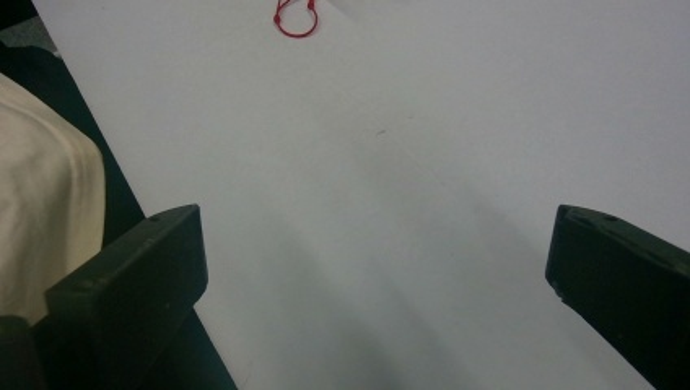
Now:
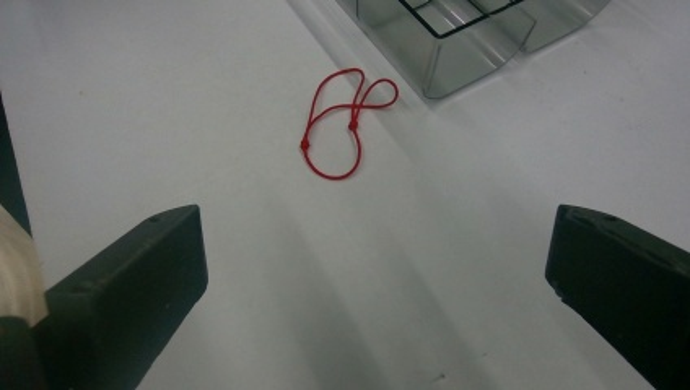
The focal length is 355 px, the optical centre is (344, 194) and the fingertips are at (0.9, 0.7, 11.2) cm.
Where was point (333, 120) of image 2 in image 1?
[296, 4]
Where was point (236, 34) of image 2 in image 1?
out of view
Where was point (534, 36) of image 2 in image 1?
out of view
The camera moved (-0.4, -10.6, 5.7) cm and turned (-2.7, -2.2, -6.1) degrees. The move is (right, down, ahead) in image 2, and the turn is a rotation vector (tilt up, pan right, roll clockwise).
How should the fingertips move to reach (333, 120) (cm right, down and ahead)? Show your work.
In image 1: (296, 4)
Lens distortion: small
With the camera's turn undone = (296, 4) rotated by (2.7, 2.2, 6.1) degrees = (330, -21)
Shift in y = -21 - 120 = -141 px
Pixels from centre = -21 - 194 = -215 px
Depth = (focal length * move down - pixels from centre * move ahead) / shift = (355 * (-10.6) - (-215) * 5.7) / (-141) = (-3763 - (-1225.5)) / (-141) = -2537.5 / (-141) = 18.0 cm
Right of the camera = (x - centre x) * depth / focal length = (333 - 344) * 18.0 / 355 = -0.6 cm
Down from the camera = (y - centre y) * depth / focal length = (120 - 194) * 18.0 / 355 = -3.8 cm
From the fingertips = (right, down, depth) - fingertips = (-0.6, -3.8, 18.0) - (0.9, 0.7, 11.2) = (-1.5, -4.5, 6.8) cm
Would closing now pinch that exact spot? no
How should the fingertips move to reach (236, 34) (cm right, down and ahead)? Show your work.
In image 1: out of view, so can't triangulate
Depth by eye ~ 20.5 cm
Right of the camera = (x - centre x) * depth / focal length = (236 - 344) * 20.5 / 355 = -6.2 cm
Down from the camera = (y - centre y) * depth / focal length = (34 - 194) * 20.5 / 355 = -9.2 cm
From the fingertips = (right, down, depth) - fingertips = (-6.2, -9.2, 20.5) - (0.9, 0.7, 11.2) = (-7.1, -9.9, 9.3) cm
Would closing now pinch that exact spot? no
